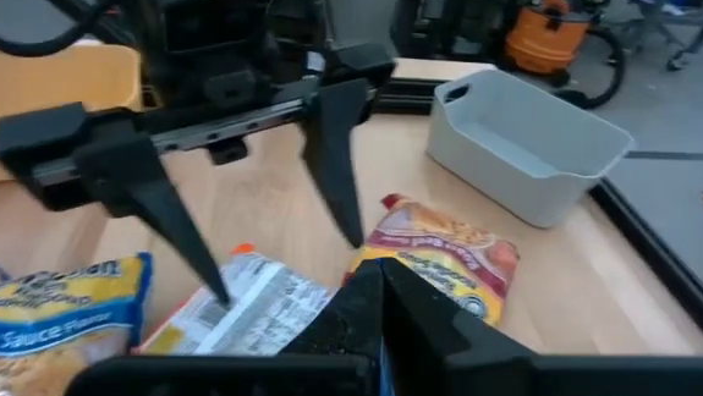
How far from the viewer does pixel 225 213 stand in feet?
1.257

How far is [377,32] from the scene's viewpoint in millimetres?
2935

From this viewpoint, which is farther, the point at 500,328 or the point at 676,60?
the point at 676,60

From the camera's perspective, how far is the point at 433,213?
1.228ft

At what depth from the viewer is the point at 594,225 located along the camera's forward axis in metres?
0.447

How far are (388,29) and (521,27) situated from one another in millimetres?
932

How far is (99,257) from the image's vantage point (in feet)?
1.070

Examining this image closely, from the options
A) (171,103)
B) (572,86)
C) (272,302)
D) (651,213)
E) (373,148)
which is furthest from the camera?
(572,86)

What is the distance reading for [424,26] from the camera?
8.646 feet

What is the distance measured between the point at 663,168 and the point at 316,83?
2597mm

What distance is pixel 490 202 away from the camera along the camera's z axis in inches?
17.70

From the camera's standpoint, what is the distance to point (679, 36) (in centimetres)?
336.8

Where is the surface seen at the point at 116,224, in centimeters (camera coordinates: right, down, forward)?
(-21.7, 2.4, 35.4)

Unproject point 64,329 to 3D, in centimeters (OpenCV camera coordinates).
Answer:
(-17.6, 8.0, 23.1)

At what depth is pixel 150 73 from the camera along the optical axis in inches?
6.81

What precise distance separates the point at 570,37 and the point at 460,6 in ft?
2.347

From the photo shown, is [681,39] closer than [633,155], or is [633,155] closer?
[633,155]

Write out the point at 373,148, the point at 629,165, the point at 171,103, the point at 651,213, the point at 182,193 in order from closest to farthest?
the point at 171,103 < the point at 182,193 < the point at 373,148 < the point at 651,213 < the point at 629,165

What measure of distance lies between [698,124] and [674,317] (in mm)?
3011

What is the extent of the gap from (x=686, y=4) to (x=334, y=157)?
155.99 inches

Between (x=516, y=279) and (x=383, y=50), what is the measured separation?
0.866 ft

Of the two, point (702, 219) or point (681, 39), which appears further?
point (681, 39)

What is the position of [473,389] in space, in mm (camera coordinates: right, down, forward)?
(15, 23, 47)
